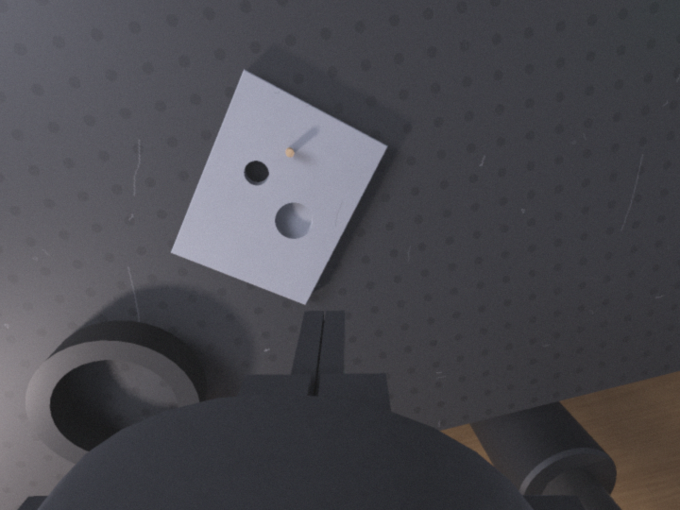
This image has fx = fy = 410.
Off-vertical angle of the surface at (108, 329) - 0 degrees
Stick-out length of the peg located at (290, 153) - 0.009 m
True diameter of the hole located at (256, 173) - 0.014 m
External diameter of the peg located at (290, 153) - 0.004 m
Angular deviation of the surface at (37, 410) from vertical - 90 degrees
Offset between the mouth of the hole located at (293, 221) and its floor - 0.008 m
